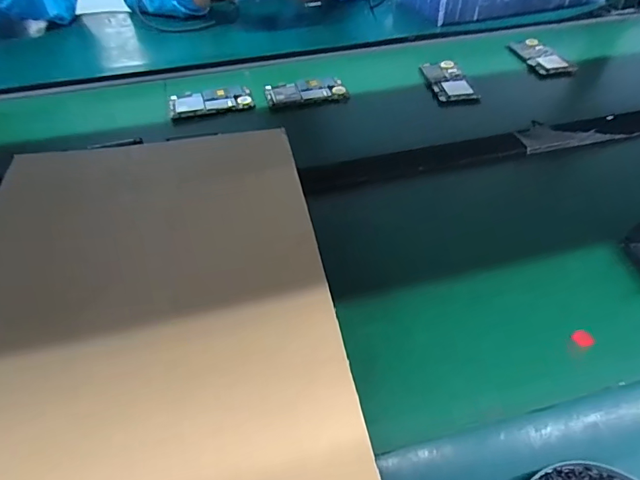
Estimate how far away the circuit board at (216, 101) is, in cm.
65.0
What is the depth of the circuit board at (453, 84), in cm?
68.5
